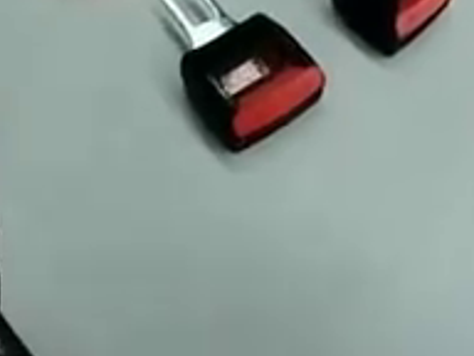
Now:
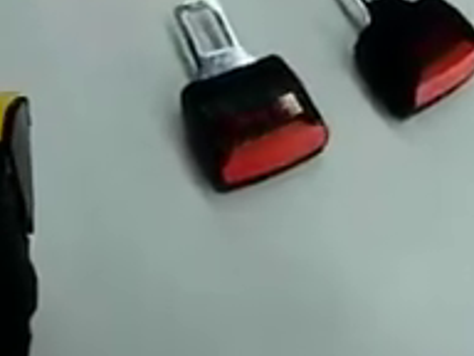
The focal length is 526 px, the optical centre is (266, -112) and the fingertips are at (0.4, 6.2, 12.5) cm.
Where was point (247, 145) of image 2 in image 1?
[251, 101]
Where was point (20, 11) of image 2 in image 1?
[16, 20]
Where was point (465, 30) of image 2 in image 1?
out of view
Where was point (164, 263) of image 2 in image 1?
[192, 225]
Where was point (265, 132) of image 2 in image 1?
[265, 86]
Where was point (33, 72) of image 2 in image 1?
[37, 71]
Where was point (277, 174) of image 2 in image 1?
[283, 124]
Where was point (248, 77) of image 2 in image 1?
[239, 38]
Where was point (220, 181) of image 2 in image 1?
[231, 139]
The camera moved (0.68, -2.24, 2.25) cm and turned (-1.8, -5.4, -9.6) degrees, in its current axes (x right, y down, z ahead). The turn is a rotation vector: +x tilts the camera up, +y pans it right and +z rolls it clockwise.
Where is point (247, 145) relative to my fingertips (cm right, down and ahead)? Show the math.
Match in image 1: (251, 101)
Lens distortion: too large to triangulate
Depth by eye ≈ 19.0 cm
Right of the camera ≈ -0.8 cm
Down from the camera ≈ 10.2 cm
Offset = (right, down, depth) − fingertips = (-0.8, 10.2, 19.0) − (0.4, 6.2, 12.5) = (-1.2, 4.0, 6.5) cm
Is that point where the fingertips would close? no
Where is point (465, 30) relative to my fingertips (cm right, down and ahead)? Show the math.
Match in image 1: out of view, so can't triangulate
Depth by eye ≈ 23.9 cm
Right of the camera ≈ 9.8 cm
Down from the camera ≈ 7.0 cm
Offset = (right, down, depth) − fingertips = (9.8, 7.0, 23.9) − (0.4, 6.2, 12.5) = (9.4, 0.8, 11.4) cm
Is that point where the fingertips would close? no
